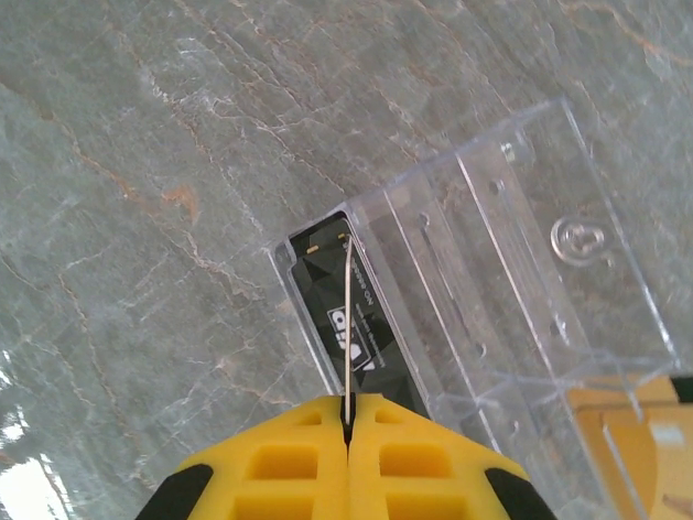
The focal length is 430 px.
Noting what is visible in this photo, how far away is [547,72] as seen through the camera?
0.886ft

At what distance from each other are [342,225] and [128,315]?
107mm

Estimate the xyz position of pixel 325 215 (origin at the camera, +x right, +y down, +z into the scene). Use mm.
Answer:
(-11, -23, 229)

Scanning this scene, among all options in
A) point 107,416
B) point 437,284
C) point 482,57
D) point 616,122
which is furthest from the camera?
point 616,122

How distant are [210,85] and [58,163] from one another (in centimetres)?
8.0

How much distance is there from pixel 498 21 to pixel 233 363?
25.2cm

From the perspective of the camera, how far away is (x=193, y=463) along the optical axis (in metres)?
0.07

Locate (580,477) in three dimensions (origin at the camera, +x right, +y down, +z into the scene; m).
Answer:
(0.133, 0.124, 0.246)

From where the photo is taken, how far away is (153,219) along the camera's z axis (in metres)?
0.20

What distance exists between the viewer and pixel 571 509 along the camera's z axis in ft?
0.80

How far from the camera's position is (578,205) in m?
0.27

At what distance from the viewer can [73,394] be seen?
7.34 inches

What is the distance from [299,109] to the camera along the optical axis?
22.6 cm

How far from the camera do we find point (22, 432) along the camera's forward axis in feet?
0.59

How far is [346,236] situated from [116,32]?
6.06 inches

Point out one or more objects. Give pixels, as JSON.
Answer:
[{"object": "clear rack", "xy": [512, 261]}, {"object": "credit card", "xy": [358, 327]}]

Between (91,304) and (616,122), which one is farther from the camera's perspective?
(616,122)

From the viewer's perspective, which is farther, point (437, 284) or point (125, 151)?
point (437, 284)
